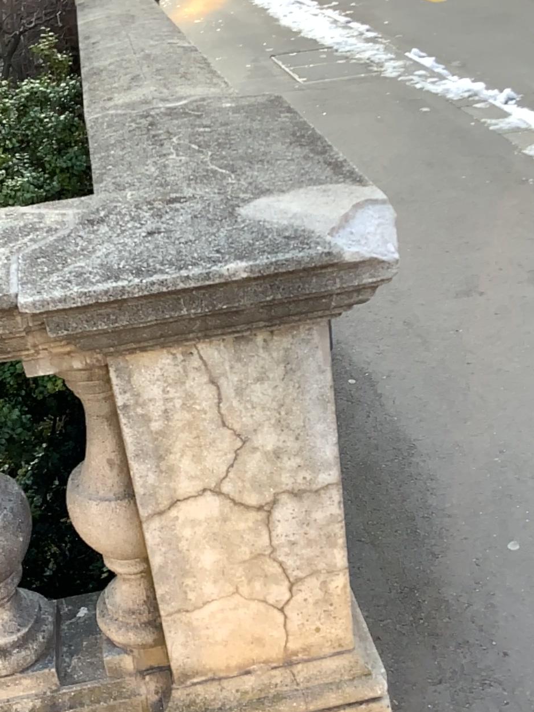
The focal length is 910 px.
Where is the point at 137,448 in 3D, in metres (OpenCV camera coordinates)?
(-0.21, 0.15, 1.45)

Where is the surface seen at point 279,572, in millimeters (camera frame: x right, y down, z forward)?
(21, 379, 1586)

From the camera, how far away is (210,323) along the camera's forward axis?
4.23 ft

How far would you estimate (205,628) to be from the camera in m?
1.62

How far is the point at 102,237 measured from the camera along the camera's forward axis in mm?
1265

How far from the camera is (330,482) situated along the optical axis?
154 cm

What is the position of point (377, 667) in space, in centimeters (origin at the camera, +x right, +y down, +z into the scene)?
(21, 60, 176)

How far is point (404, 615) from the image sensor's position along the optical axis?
2.05 meters

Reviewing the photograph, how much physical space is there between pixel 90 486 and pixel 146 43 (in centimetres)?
178

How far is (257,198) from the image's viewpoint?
133 cm

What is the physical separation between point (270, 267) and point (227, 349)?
8.6 inches

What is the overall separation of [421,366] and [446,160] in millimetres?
2280

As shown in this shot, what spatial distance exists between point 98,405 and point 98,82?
1.14 m

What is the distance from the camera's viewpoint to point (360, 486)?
8.14 ft

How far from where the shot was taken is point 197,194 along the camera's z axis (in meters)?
1.37

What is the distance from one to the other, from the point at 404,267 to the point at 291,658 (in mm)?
2364

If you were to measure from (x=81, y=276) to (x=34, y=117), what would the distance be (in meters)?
2.08

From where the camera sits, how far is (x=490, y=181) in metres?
4.65
